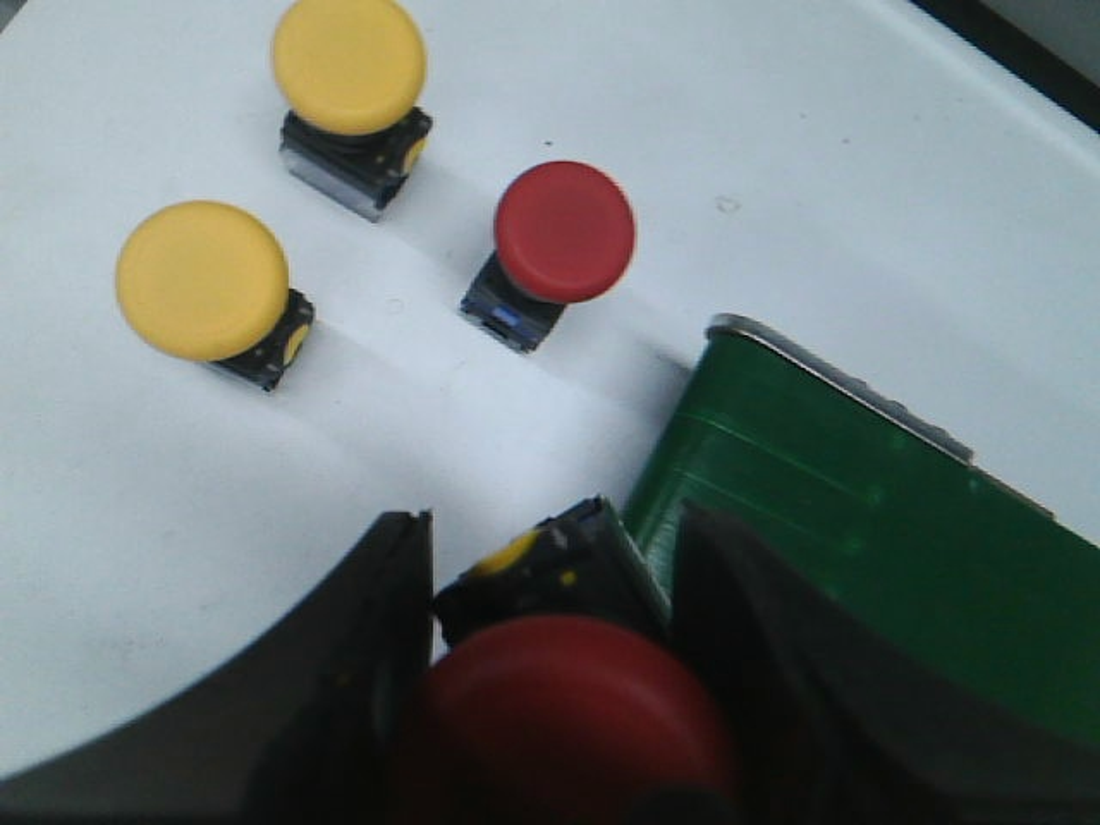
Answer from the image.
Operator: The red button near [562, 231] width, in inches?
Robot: approximately 1.5 in
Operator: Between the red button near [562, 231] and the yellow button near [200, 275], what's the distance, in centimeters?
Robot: approximately 8.9 cm
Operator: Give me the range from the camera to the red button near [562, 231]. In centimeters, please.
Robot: approximately 21.9 cm
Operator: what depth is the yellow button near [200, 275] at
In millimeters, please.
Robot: approximately 198 mm
